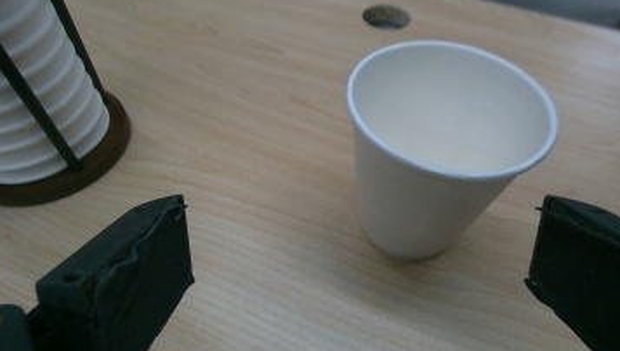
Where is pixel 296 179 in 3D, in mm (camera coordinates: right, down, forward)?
(-9, 3, 246)

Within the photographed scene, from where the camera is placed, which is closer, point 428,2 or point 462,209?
point 462,209

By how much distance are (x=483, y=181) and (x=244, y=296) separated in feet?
0.43

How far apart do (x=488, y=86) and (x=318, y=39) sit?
0.20m

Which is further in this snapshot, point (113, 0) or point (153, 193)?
point (113, 0)

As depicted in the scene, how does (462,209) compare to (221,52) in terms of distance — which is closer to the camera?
(462,209)

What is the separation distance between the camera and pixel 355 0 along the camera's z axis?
1.309 ft

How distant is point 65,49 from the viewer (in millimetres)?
220

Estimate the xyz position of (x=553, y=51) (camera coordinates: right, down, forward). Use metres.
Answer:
(0.227, -0.116, 0.343)

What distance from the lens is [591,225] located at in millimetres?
70

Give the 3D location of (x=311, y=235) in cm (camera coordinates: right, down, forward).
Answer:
(0.1, 3.5, 22.0)

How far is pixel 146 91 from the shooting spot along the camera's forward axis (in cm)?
30.4

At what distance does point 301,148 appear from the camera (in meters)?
0.26

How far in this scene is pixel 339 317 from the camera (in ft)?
0.62

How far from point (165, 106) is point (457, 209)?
22.8cm

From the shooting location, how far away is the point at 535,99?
0.16 meters

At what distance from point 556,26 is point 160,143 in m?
0.39

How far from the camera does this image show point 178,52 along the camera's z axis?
33.7 centimetres

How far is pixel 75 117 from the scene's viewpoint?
0.23 metres

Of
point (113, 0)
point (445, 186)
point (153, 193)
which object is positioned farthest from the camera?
point (113, 0)

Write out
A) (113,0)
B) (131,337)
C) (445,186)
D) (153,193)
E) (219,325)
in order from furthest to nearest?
(113,0)
(153,193)
(219,325)
(445,186)
(131,337)

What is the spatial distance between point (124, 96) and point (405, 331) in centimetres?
26.4

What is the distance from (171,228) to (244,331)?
12.4cm
